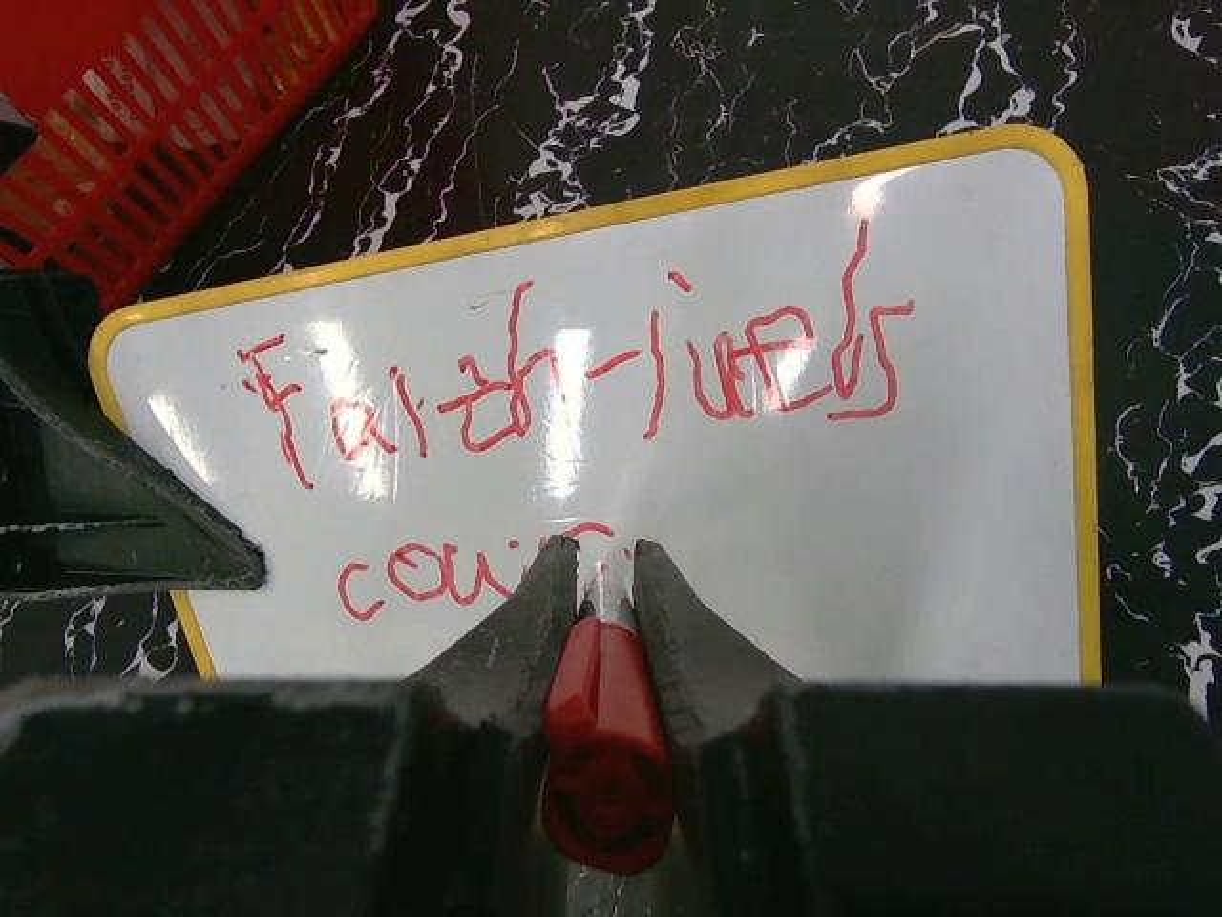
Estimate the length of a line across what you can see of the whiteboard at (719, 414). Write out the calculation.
Real span ≈ 29.9 cm
Edge pixels: (130, 431), (1090, 404)
Span in pixels = √((1090 - 130)² + (431 - 404)²) = 960 px
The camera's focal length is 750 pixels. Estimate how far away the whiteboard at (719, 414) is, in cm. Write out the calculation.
Distance = focal length × real span / span in pixels = 750 × 29.9 / 960 = 23.4 cm
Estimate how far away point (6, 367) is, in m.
0.22
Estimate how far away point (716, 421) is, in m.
0.23
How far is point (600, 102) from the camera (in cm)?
45.9
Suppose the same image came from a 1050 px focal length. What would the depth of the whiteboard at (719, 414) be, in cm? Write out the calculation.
Distance = focal length × real span / span in pixels = 1050 × 29.9 / 960 = 32.7 cm
